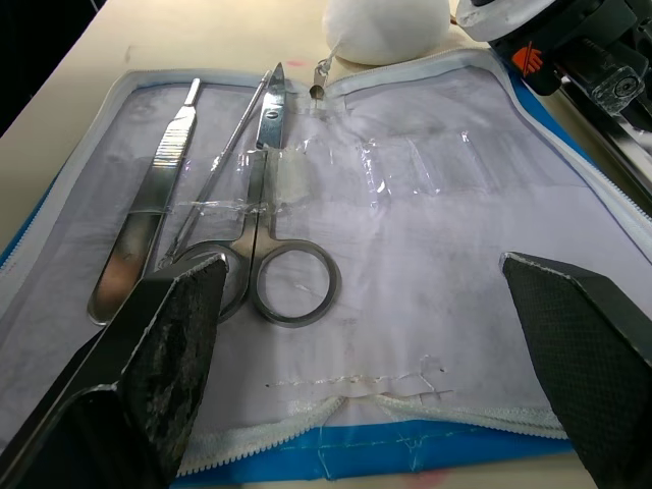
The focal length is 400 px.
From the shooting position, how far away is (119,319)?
0.207 ft

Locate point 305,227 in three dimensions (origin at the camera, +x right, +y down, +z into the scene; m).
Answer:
(-0.006, -0.003, 0.108)

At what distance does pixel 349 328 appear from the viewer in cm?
8.9

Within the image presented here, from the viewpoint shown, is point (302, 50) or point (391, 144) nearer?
point (391, 144)

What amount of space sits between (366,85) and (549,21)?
0.073m

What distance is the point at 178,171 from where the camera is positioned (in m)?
0.124

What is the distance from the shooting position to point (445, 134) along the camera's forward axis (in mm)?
137

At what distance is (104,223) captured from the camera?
108 mm

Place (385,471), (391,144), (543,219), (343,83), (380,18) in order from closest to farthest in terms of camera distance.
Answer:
(385,471), (543,219), (391,144), (343,83), (380,18)

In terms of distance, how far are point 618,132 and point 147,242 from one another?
0.162m

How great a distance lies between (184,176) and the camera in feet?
0.401

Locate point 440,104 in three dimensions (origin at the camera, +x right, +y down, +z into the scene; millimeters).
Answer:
(43, -50, 150)

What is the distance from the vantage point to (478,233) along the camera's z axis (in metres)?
0.107

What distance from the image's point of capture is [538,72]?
6.43 inches

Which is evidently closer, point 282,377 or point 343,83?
point 282,377

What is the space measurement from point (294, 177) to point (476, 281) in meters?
0.059

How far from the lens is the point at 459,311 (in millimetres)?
92

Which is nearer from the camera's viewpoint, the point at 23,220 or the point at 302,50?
the point at 23,220

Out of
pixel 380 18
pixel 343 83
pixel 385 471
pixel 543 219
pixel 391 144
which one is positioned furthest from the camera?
pixel 380 18

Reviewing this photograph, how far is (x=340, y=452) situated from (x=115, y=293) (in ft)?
0.202

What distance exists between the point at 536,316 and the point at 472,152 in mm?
64

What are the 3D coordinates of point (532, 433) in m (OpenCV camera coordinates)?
(0.039, 0.036, 0.074)

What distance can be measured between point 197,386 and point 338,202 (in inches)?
2.44
